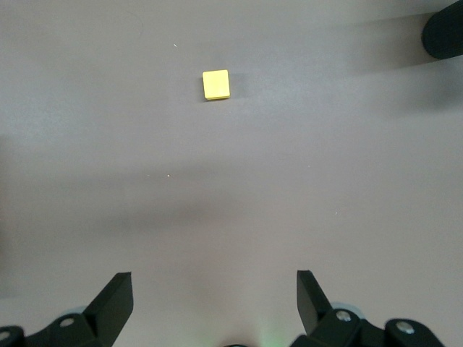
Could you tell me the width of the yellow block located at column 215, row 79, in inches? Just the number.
1.9
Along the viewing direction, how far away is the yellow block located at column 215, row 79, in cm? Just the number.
54.7
